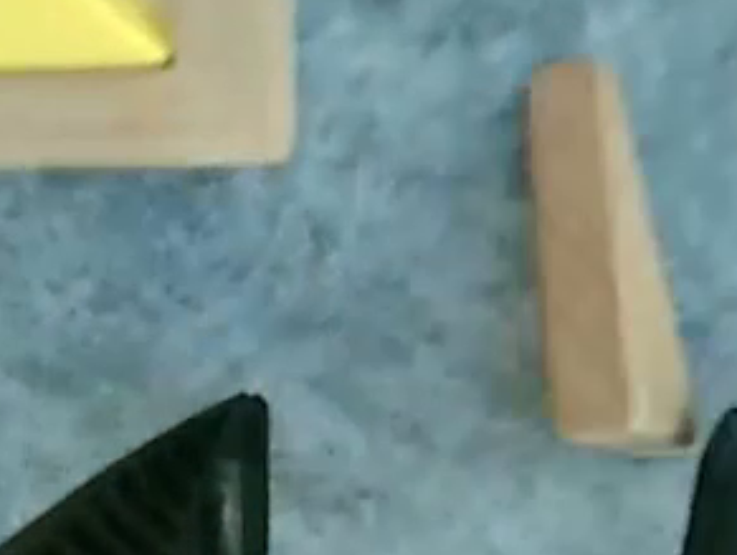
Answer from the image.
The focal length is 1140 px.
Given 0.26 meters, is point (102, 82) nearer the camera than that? Yes.
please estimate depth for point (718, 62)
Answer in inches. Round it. I'd estimate 4 inches.
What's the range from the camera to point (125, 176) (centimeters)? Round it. Roughly 12 centimeters.
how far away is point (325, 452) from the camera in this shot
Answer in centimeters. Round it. I'd say 14 centimeters.
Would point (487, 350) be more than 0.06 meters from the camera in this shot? Yes.
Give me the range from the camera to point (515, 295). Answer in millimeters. It's 127 millimeters away.
